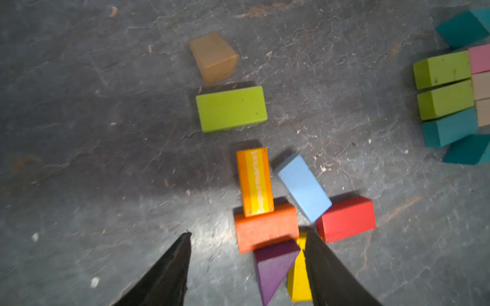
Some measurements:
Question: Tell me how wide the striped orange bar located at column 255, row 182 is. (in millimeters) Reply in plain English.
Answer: The estimated width of the striped orange bar located at column 255, row 182 is 28 millimeters.

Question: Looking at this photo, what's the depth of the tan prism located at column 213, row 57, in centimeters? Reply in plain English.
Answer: From the viewpoint of this photo, the tan prism located at column 213, row 57 is 12.8 centimeters away.

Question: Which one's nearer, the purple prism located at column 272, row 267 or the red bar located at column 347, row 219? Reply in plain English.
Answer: The purple prism located at column 272, row 267 and the red bar located at column 347, row 219 differ in depth, and the closer of them is the purple prism.

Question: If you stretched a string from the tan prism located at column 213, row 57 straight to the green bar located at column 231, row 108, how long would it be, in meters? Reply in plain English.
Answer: In the real scene, the tan prism located at column 213, row 57 and the green bar located at column 231, row 108 are separated by 0.040 meters, point to point.

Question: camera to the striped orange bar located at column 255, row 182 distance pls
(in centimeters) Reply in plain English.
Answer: Looking through the camera, the striped orange bar located at column 255, row 182 is about 15.8 centimeters away.

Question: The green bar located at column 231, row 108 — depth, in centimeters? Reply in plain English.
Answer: The green bar located at column 231, row 108 lies at roughly 15.2 centimeters from the camera.

